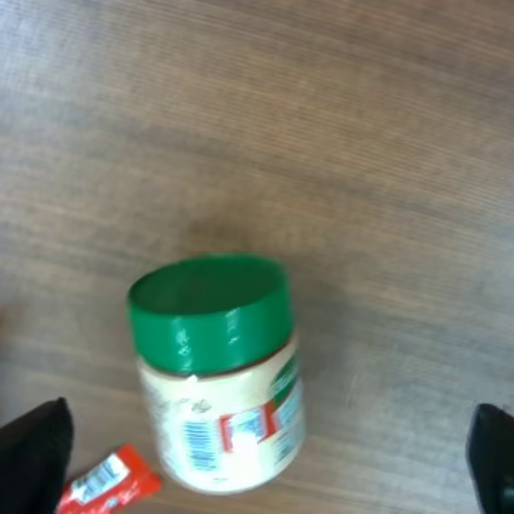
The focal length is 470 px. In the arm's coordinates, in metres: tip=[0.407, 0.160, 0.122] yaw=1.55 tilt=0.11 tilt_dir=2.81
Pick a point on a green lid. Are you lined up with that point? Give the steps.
Green lid: at (183, 343)
Going straight down, the gripper lands at: (263, 277)
Error right in the image ~ -0.028 m
Error up in the image ~ -0.018 m
Image right, in the arm's axes = (cos(yaw), sin(yaw)) = (cos(1.55), sin(1.55)) = (0.021, 1.000)
Image up, in the arm's axes = (-sin(yaw), cos(yaw)) = (-1.000, 0.021)
Move = error right * image right + error up * image up = -0.028 * (0.021, 1.000) + (-0.018) * (-1.000, 0.021) = (0.017, -0.028) m
New position = tip + move = (0.407, 0.160) + (0.017, -0.028) = (0.424, 0.132) m
Distance to move = sqrt(0.017**2 + (-0.028)**2) = 0.033 m
Lined up (within 0.02 m)? 0.033 >= 0.02, so no
